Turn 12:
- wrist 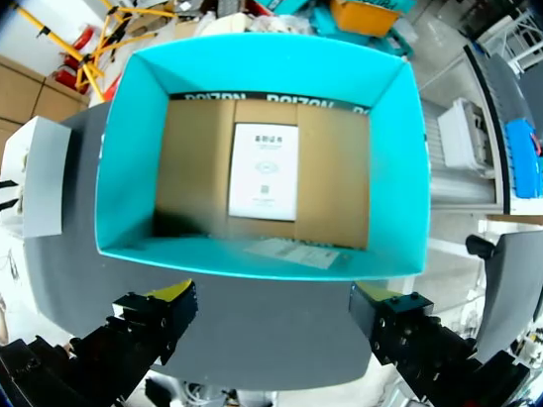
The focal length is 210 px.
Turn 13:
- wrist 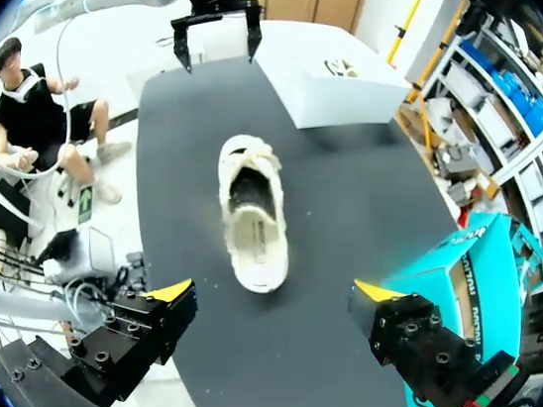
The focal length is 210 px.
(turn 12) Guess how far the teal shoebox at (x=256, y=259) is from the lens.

23.5 cm

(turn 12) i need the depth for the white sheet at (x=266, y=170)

34.5 cm

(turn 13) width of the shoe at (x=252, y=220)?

7.8 cm

